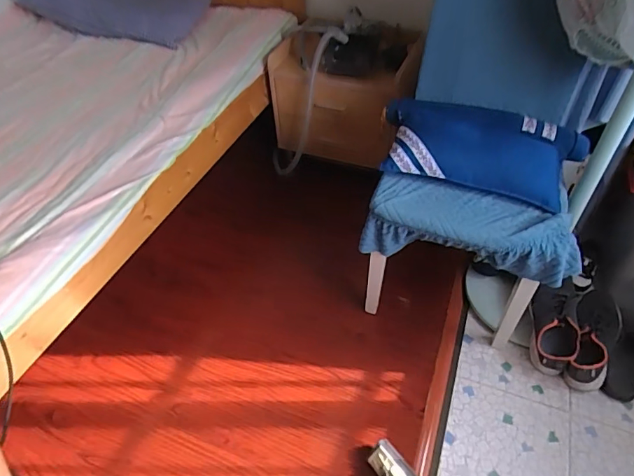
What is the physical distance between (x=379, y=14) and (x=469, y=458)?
1.750 meters

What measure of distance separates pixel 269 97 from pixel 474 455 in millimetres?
1468

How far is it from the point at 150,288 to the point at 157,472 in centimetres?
63.4

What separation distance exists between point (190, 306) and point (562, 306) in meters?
1.163

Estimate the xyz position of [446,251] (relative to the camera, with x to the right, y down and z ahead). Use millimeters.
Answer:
(454, 48, 1560)

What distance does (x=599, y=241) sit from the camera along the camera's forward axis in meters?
1.498

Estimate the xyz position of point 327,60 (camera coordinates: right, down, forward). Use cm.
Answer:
(4.1, -67.2, 169.2)

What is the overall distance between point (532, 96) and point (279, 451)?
122.7 cm

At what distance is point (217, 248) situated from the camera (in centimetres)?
165.7

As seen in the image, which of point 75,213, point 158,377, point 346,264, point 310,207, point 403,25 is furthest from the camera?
point 403,25

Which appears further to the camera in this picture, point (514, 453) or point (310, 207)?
point (310, 207)

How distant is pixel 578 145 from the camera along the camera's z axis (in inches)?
48.56

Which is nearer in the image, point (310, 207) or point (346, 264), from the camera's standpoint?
point (346, 264)

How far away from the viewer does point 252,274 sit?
1.605 metres

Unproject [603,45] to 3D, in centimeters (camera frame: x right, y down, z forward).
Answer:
(62.1, -41.6, 96.8)

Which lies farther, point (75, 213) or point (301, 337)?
point (301, 337)

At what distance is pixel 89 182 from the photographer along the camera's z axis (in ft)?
4.191

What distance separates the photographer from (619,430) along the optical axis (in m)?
1.174

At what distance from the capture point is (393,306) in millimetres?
1445

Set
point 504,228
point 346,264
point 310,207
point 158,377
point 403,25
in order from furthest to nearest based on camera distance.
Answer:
point 403,25 → point 310,207 → point 346,264 → point 158,377 → point 504,228

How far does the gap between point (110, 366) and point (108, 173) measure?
576 mm

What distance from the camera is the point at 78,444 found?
1165 mm

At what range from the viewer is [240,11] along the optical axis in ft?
7.220
